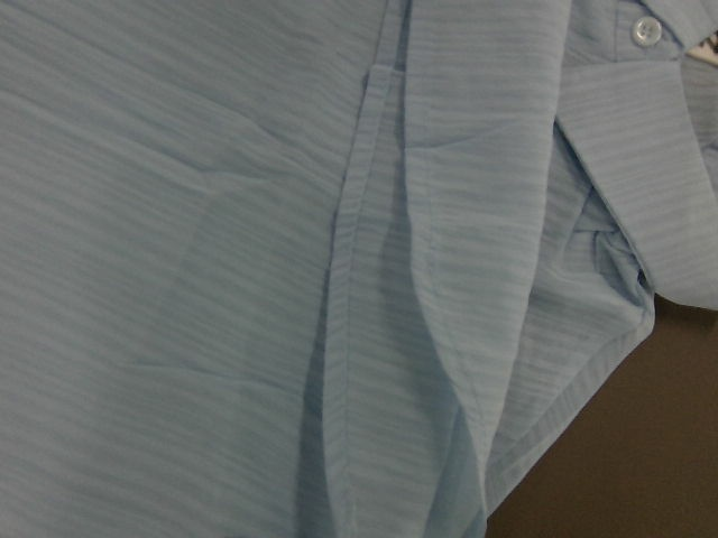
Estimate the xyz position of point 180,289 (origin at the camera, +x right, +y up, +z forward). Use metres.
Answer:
(-0.060, -0.007, 0.173)

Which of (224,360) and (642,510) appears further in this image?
(642,510)

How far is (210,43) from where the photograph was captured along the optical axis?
0.18 metres

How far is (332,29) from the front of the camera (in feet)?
0.63

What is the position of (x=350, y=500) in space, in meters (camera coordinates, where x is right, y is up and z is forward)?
(-0.003, -0.078, 0.173)

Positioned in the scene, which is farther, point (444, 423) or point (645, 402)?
point (645, 402)

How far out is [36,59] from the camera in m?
0.17

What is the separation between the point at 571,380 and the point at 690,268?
6.4 cm

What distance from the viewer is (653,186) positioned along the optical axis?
0.20 metres

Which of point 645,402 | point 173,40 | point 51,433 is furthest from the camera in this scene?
point 645,402

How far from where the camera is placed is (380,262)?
183 mm

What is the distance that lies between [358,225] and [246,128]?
0.171ft

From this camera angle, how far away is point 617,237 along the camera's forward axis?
20.2 centimetres

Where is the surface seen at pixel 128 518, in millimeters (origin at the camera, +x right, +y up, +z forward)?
(-72, -78, 160)

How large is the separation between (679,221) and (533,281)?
0.07m

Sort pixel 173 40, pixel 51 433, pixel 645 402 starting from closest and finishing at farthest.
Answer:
1. pixel 51 433
2. pixel 173 40
3. pixel 645 402

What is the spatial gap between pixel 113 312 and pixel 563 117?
0.591ft

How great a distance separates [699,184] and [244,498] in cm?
21.0

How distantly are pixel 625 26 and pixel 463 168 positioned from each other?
0.318ft

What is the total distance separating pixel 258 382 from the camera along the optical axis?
0.576 feet

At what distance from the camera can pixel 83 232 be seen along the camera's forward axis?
0.17 m

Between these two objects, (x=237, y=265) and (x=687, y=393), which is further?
(x=687, y=393)

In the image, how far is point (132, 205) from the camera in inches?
6.84
